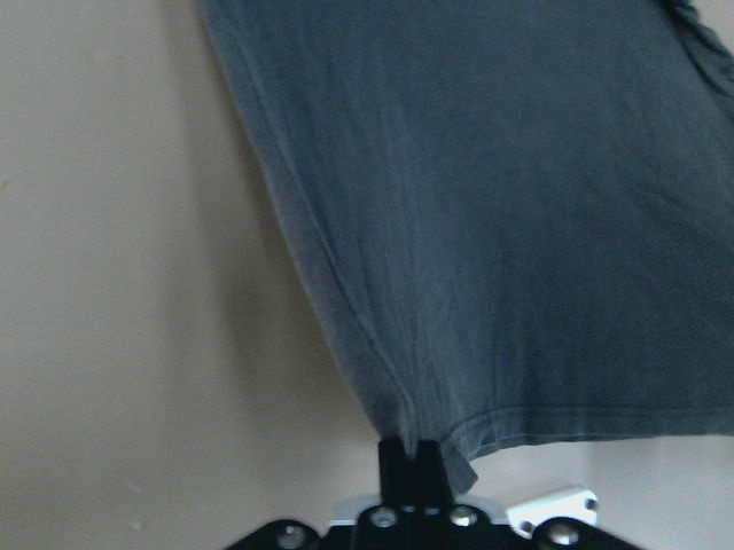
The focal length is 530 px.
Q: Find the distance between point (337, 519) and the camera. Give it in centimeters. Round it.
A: 11
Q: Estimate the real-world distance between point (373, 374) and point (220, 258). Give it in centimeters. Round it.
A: 10
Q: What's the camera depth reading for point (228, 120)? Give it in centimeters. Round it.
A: 26
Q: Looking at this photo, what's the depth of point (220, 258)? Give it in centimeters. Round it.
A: 25
